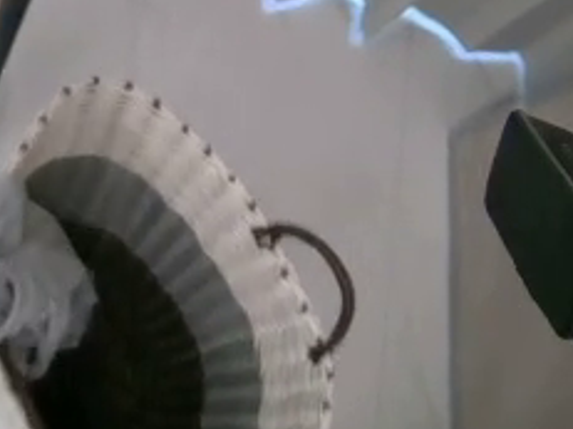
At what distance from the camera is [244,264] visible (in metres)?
0.897

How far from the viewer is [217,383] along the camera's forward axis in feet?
3.351

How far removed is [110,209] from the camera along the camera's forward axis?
101.3cm

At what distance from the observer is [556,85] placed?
151.9 cm

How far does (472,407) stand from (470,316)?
15.0cm

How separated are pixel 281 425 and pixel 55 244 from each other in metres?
0.328

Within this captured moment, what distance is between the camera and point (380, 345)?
4.585 feet

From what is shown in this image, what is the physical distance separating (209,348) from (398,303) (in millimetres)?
489

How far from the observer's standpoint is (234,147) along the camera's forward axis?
4.498 ft

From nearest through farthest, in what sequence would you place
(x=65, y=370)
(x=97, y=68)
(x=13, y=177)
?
(x=13, y=177)
(x=65, y=370)
(x=97, y=68)

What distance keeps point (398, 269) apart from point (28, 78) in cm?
70.9

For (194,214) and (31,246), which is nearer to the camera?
(31,246)

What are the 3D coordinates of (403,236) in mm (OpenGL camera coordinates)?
(196, -36, -1483)

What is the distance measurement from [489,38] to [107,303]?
0.935m

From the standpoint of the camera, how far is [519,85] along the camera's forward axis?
171.1 cm

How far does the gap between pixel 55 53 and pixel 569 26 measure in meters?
0.957

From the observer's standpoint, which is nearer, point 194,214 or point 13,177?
point 13,177

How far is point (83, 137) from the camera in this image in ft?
2.855

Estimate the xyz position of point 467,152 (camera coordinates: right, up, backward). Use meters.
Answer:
(0.321, 0.117, -1.553)

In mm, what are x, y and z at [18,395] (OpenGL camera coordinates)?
(-226, -154, -662)

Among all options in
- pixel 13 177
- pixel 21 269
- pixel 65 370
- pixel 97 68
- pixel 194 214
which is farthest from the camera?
pixel 97 68

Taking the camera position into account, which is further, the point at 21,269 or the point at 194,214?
the point at 194,214

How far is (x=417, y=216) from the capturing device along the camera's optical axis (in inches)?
59.50
